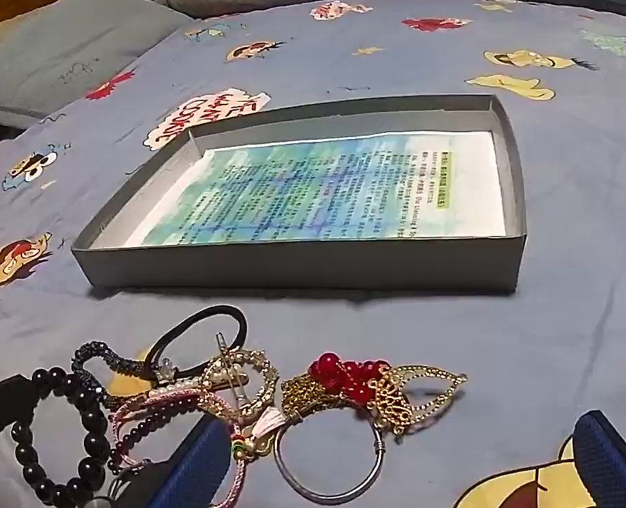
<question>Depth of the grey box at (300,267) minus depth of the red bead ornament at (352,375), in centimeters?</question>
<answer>5.0 centimeters.</answer>
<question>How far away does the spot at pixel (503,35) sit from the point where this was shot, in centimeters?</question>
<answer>60.4 centimeters.</answer>
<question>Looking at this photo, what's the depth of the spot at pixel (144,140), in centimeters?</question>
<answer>49.8 centimeters.</answer>
